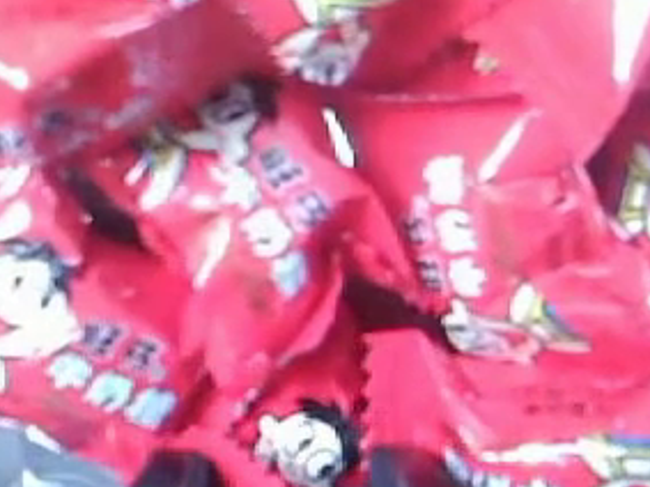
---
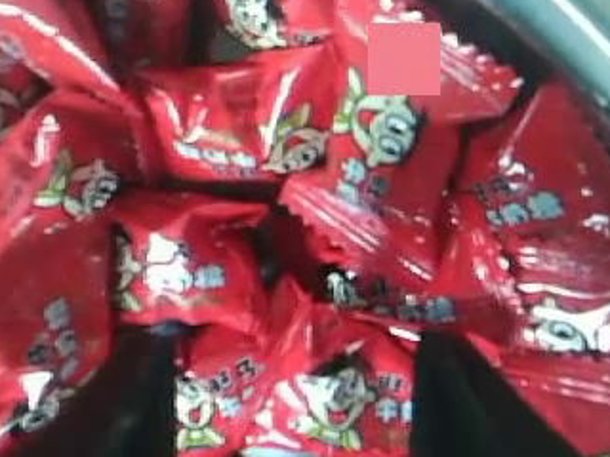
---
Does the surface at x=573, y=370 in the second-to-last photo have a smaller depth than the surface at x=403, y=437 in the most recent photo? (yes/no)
yes
